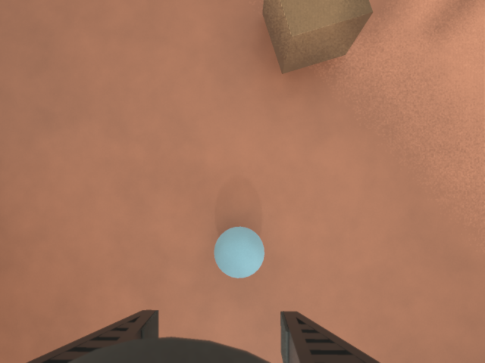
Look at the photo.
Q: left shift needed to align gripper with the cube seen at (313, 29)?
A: no
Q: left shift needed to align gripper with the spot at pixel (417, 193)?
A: no
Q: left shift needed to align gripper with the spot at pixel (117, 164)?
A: yes
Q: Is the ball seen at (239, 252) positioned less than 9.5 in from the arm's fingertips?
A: yes
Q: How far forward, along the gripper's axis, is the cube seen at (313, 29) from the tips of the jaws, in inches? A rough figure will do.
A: 4 in
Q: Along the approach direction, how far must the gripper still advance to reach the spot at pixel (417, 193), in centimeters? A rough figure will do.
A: 16 cm
